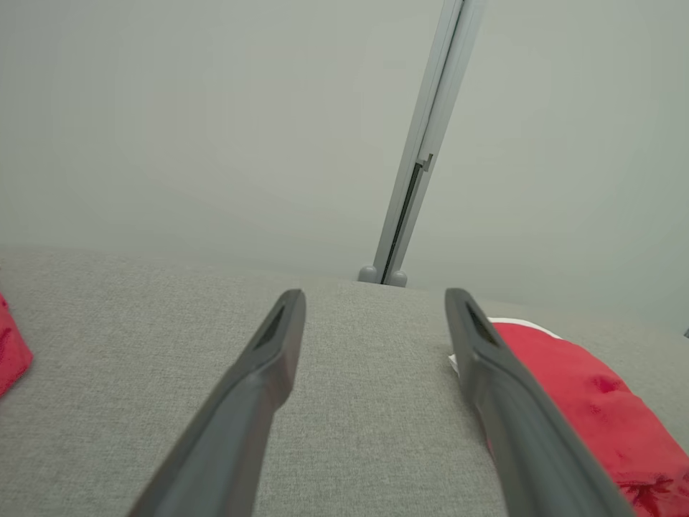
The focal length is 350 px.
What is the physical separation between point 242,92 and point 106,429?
555mm

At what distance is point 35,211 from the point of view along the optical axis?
681 millimetres

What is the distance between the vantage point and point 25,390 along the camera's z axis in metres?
0.220

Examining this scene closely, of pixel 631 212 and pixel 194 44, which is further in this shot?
pixel 631 212

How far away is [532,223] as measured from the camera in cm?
75.0

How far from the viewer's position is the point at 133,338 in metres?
0.276

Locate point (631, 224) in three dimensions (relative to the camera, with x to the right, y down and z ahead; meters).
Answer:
(0.675, -0.083, 0.755)

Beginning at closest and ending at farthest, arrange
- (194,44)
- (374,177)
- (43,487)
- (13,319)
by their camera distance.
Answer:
(43,487) < (13,319) < (194,44) < (374,177)

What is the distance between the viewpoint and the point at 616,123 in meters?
0.658

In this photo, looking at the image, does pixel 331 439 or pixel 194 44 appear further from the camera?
pixel 194 44

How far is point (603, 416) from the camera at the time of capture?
22.5cm

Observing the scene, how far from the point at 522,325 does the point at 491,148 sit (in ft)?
1.575

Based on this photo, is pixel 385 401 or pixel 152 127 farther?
pixel 152 127

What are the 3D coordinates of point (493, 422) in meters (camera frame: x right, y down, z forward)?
(0.031, 0.034, 0.068)

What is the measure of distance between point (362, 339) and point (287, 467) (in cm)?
13.9

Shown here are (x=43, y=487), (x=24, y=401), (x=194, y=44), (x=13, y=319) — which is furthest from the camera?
(x=194, y=44)

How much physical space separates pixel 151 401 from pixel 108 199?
22.76 inches

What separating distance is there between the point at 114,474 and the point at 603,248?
3.160ft

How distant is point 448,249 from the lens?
2.529 ft

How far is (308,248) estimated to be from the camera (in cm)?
75.1

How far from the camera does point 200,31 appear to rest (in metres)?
0.574

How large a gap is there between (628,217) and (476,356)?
930mm

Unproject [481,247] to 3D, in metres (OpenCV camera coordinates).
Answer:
(0.311, -0.025, 0.770)
